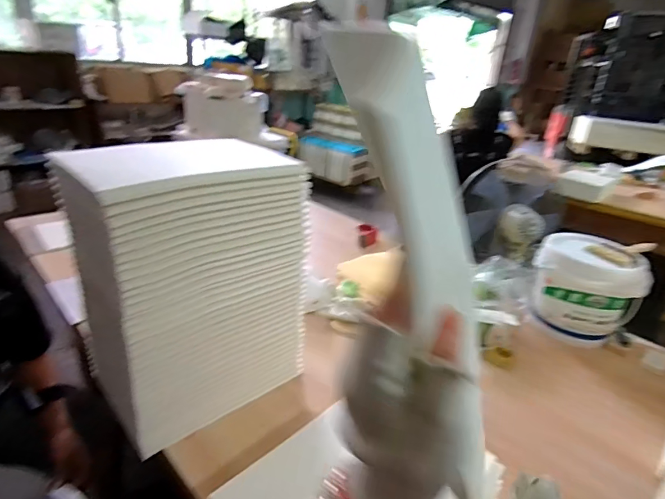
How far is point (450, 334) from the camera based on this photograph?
0.215m

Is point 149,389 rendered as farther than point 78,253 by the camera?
No

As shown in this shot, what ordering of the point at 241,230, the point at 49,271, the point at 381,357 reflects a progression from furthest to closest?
the point at 49,271 > the point at 241,230 > the point at 381,357

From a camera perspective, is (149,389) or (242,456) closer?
(149,389)

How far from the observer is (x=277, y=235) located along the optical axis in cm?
80.1

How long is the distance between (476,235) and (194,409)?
1.202m

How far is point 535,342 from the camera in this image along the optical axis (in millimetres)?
1174

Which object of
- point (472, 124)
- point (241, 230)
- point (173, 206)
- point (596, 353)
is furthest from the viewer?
point (472, 124)

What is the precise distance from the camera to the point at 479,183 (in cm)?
152.4

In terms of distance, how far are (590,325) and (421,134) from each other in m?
1.166

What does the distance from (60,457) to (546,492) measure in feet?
3.191

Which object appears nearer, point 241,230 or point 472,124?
point 241,230

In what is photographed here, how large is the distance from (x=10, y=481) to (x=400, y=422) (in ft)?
6.340

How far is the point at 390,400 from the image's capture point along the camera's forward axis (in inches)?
7.66

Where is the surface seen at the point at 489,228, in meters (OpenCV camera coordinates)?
(0.590, -0.079, 1.590)

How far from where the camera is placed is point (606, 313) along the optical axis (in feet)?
3.675

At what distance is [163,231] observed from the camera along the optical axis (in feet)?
2.156

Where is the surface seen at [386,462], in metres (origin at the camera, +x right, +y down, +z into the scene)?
(0.026, 0.103, 0.204)

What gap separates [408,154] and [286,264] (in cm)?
61.5

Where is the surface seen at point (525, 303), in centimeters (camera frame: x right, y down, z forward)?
(56.7, 15.7, 123.8)

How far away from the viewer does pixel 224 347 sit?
31.27 inches

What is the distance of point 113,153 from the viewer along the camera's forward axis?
0.822 meters

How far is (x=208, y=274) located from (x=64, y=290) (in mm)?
800
